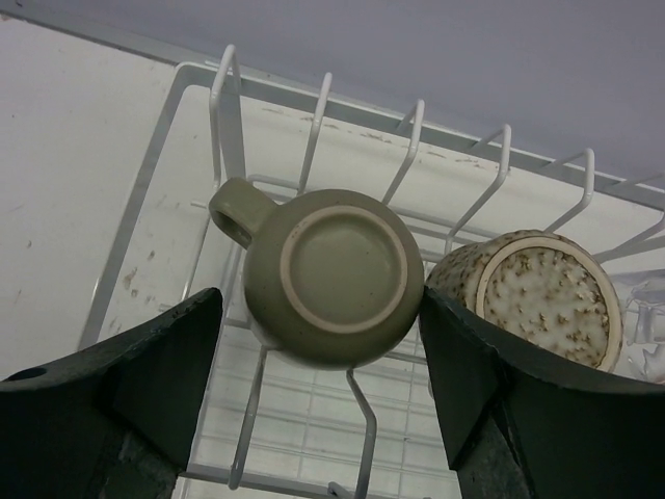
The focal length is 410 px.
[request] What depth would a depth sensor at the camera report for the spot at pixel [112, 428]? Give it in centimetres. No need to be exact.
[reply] Approximately 8 centimetres.
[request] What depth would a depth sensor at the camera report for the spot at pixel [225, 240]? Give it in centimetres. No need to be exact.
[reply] Approximately 39 centimetres.
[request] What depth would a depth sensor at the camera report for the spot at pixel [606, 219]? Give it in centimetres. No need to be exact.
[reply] Approximately 48 centimetres.
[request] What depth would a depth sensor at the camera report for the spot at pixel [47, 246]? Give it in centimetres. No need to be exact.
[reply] Approximately 36 centimetres.
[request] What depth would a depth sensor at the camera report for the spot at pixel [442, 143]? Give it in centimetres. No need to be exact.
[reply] Approximately 19 centimetres.
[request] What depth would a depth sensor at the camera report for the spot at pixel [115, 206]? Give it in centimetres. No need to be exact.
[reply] Approximately 38 centimetres.
